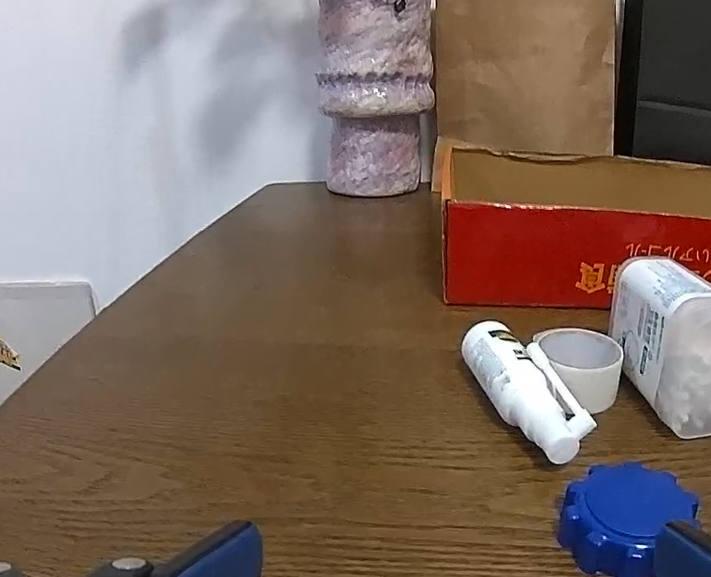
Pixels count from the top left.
Operator: Check whether the point at (678, 108) lies at a greater depth than the point at (139, 9). Return JSON.
Robot: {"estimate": false}
Operator: Work out how far the blue lid located at (626, 517) is from the camera's viewpoint. (in mm) Return JSON.
Robot: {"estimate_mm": 190}
Operator: Work out how far the point at (421, 537) is from the camera's viewpoint. (in mm) Return JSON.
Robot: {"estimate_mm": 215}
Operator: How far away from the viewer does the point at (197, 335) sit, in mm? Return JSON.
Robot: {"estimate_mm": 389}
Operator: From the camera's point of view, which is nearer: the point at (403, 14) or the point at (443, 458)? Return JSON.
Robot: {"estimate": "point at (443, 458)"}
Operator: distance from the point at (80, 107) to the blue lid located at (626, 517), in mm? Return JSON.
Robot: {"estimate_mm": 914}
